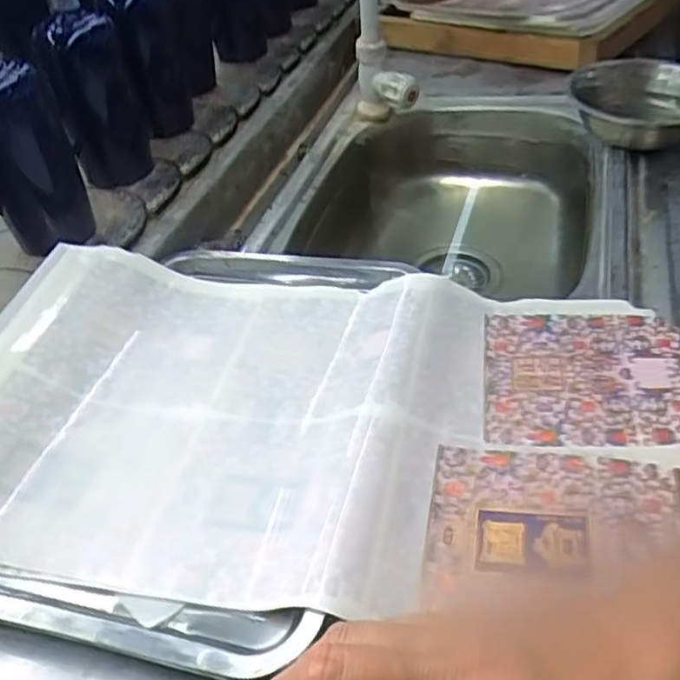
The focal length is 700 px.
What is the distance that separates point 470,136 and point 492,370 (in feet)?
1.708

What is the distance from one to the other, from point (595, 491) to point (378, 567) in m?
0.138

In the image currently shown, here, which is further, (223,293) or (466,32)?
(466,32)

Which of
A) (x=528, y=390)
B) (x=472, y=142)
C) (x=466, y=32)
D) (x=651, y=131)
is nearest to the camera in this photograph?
(x=528, y=390)

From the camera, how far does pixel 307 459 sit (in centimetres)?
46.5

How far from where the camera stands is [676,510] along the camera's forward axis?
0.398 metres

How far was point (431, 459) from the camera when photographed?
0.448 m

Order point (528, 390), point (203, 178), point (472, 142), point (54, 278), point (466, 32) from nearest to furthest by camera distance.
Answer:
1. point (528, 390)
2. point (54, 278)
3. point (203, 178)
4. point (472, 142)
5. point (466, 32)

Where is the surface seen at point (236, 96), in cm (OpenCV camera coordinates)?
(-13.8, -32.7, 93.3)

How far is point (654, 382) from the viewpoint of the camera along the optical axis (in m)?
0.472

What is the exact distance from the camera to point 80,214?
2.287ft

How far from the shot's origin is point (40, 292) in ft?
1.869

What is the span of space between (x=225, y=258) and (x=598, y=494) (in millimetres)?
378

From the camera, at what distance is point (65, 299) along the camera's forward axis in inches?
22.59

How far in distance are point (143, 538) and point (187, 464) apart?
0.057 metres

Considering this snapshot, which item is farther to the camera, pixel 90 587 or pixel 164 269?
pixel 164 269

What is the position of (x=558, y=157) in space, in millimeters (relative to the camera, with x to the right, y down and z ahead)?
(282, -235, 891)

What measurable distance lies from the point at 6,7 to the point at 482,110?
2.183 ft

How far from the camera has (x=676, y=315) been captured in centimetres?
52.7

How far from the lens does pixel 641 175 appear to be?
2.302 ft

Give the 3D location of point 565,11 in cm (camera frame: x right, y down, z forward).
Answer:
(28.3, -41.2, 86.1)

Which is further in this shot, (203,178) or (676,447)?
(203,178)

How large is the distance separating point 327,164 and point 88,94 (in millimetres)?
271
